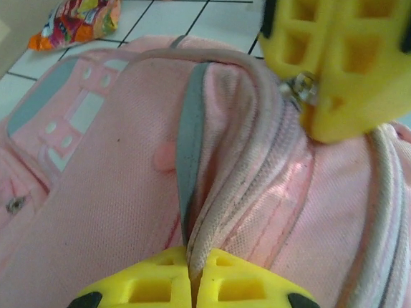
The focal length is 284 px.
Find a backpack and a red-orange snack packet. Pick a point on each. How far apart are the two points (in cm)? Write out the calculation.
Backpack: pixel (114, 165), depth ≈ 15.5 cm
Red-orange snack packet: pixel (78, 18), depth ≈ 43.2 cm
Offset across the image ≈ 25.3 cm
Depth offset = 43.2 − 15.5 = 27.7 cm
Distance = √(offset across the image² + depth offset²) = √(25.3² + 27.7²) = 37.5 cm
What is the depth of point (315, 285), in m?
0.09
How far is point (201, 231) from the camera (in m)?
0.08
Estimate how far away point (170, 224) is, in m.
0.13
